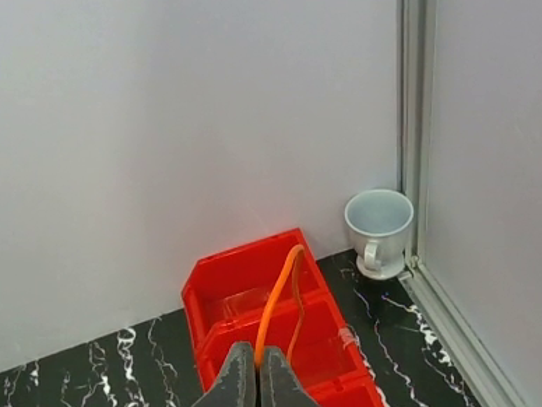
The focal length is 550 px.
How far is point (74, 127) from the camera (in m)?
0.55
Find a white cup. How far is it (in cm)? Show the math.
Position in the image: (377, 214)
Edge pixels: (379, 189), (379, 279)
Apparent size = 279 − 189 = 90 px
Actual size ≈ 11.9 cm
Depth = focal length × actual size ÷ apparent size = 550 × 11.9 ÷ 90 = 72.7 cm
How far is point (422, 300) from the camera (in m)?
0.71
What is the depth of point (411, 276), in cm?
74.7
